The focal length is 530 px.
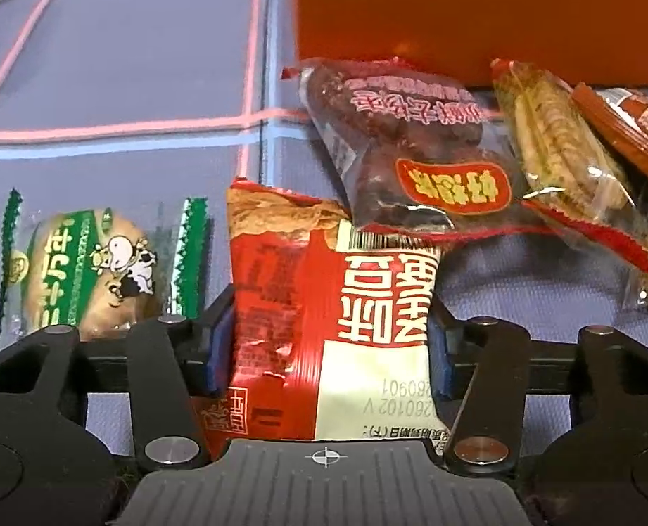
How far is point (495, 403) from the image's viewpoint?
0.253ft

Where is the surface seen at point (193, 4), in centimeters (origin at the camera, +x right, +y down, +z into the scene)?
(-7.7, -14.7, 27.1)

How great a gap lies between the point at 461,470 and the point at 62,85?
0.256 metres

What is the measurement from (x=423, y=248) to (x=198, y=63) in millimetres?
163

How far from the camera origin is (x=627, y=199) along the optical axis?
16.5cm

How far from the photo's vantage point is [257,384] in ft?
0.409

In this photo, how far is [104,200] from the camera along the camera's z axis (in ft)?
0.648

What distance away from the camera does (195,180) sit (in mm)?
204

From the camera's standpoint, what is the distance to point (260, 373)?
12.6 centimetres

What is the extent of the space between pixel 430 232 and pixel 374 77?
2.73 inches

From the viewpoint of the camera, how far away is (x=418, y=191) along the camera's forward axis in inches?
6.07

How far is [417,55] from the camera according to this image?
0.210 meters

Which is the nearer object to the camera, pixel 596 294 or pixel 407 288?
pixel 407 288

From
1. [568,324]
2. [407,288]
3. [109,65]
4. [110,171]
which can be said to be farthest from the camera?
[109,65]

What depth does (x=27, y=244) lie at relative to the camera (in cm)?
16.2

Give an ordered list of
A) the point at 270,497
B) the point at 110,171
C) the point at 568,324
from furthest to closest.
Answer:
the point at 110,171 → the point at 568,324 → the point at 270,497

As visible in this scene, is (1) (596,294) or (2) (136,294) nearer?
(2) (136,294)

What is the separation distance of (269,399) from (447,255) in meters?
0.094

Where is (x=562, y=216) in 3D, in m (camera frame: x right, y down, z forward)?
(0.075, -0.013, 0.154)

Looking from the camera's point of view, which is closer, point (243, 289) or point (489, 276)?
point (243, 289)

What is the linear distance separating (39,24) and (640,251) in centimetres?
33.4

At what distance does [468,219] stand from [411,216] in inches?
0.73

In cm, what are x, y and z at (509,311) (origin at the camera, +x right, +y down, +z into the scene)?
(6.5, 1.9, 17.7)
